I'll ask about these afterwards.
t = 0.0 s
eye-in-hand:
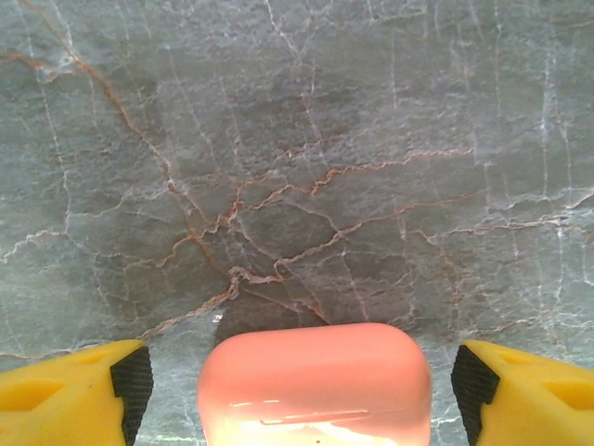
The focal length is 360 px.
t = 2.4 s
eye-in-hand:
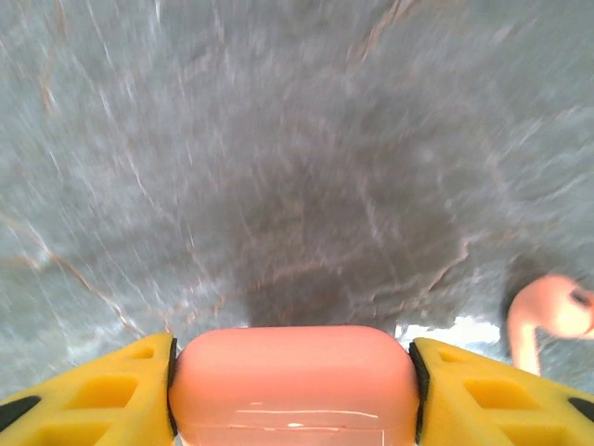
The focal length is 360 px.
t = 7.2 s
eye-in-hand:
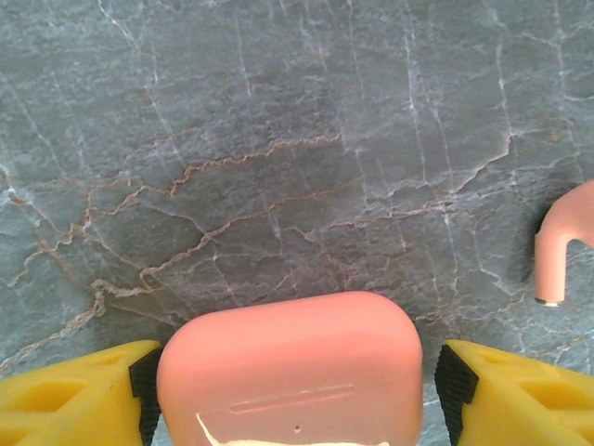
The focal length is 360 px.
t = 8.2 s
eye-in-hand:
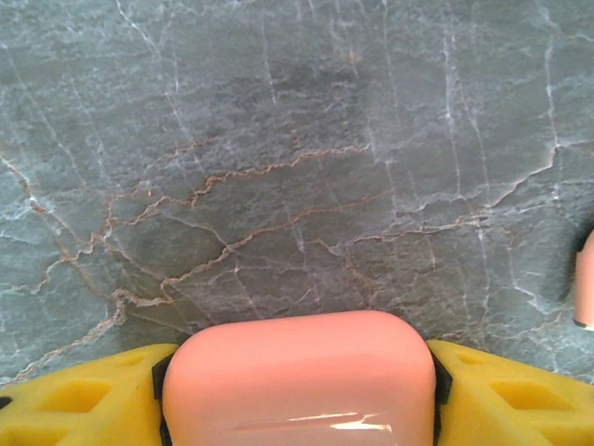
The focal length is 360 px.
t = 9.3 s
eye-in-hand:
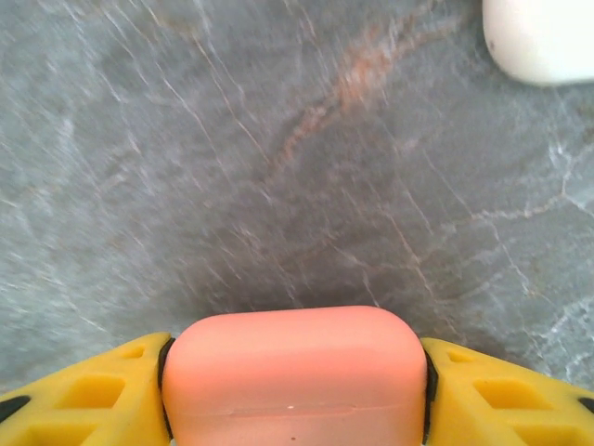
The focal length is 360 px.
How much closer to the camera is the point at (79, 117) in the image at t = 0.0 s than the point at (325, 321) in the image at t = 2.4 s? 2.8 cm
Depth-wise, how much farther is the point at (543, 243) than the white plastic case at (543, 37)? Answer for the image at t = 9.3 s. about 2.4 cm
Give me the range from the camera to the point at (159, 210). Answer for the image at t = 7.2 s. about 8.5 cm
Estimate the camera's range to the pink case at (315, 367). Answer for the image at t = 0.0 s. about 8.7 cm
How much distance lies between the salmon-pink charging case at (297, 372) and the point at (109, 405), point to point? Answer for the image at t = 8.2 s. about 3.4 cm
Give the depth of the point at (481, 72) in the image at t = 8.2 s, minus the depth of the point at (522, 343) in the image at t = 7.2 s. -2.4 cm
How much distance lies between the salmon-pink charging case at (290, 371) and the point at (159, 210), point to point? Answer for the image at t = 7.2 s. about 4.7 cm
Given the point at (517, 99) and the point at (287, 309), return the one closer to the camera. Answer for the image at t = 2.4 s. the point at (517, 99)
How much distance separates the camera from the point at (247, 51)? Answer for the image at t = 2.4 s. about 10.1 cm
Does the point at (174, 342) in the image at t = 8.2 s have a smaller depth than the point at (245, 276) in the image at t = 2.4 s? yes
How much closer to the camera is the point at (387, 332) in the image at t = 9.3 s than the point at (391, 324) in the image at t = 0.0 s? 2.6 cm
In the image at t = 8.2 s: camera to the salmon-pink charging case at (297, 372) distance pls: about 7.2 cm
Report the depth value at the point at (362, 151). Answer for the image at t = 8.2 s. about 8.0 cm
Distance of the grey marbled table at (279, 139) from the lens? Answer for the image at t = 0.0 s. about 8.9 cm
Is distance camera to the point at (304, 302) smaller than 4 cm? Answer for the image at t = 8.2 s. no
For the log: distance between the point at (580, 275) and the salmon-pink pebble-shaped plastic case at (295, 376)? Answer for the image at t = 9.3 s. about 8.0 cm
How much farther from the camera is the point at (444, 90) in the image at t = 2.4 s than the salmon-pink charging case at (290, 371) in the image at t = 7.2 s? 2.1 cm
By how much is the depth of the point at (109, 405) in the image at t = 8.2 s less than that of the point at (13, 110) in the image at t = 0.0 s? 2.6 cm
